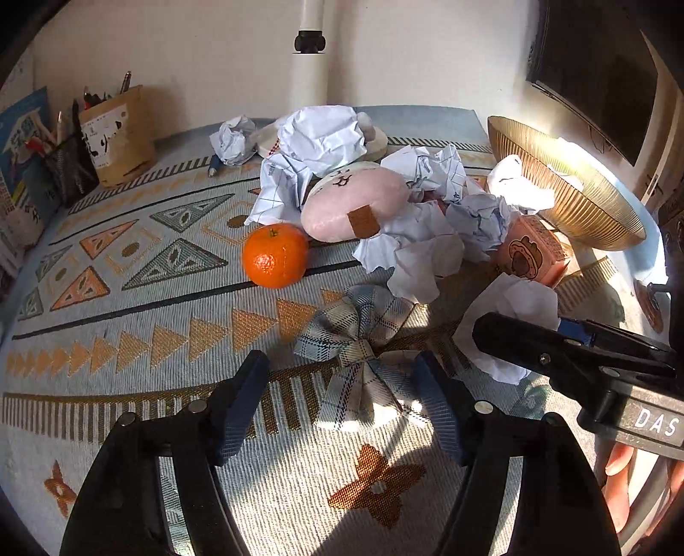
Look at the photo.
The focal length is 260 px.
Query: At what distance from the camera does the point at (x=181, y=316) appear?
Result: 13.6 cm
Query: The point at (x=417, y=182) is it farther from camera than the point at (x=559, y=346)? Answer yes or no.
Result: Yes
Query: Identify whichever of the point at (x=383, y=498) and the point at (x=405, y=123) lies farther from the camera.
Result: The point at (x=405, y=123)
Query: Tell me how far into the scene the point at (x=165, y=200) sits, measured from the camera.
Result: 21.0 cm
